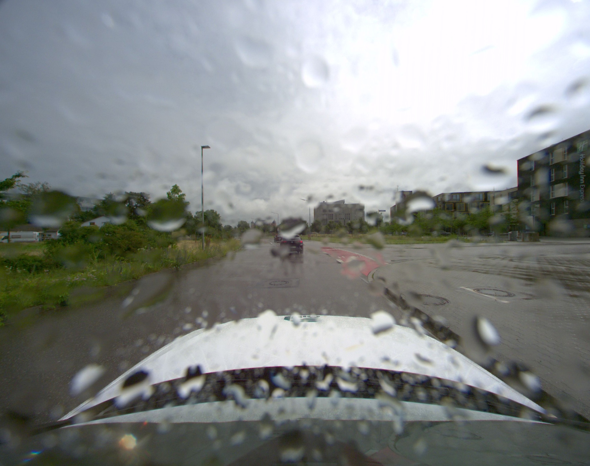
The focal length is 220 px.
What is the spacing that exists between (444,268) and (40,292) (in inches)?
477

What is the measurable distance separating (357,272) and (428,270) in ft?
8.53

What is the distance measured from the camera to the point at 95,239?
12.0 metres

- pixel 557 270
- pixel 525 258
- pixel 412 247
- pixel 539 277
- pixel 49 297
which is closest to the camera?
pixel 49 297

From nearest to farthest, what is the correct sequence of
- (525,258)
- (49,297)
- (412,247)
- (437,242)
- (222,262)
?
(49,297)
(525,258)
(222,262)
(412,247)
(437,242)

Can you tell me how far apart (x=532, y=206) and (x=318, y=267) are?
48172 millimetres

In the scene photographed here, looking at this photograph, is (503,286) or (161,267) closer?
(503,286)

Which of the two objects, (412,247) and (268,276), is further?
(412,247)

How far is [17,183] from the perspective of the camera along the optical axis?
11.0m

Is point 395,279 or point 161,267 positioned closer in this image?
point 395,279

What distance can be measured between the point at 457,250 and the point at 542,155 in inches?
727

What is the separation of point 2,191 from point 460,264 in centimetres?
2158

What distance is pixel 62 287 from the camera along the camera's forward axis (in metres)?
5.46

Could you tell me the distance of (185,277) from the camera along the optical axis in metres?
10.6

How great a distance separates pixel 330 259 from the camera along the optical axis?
42.6 feet

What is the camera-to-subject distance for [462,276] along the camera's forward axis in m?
6.73

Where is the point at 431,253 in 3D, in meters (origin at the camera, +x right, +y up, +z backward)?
(9.29, -1.49, -15.47)

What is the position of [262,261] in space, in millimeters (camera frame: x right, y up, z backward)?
(-2087, -1666, -12470)

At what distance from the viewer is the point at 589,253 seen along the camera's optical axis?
539 inches

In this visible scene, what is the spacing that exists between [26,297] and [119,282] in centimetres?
222

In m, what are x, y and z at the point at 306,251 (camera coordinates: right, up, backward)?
(0.50, -1.46, -16.25)

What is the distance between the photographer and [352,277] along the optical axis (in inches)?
288

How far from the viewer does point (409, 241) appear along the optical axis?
104 feet
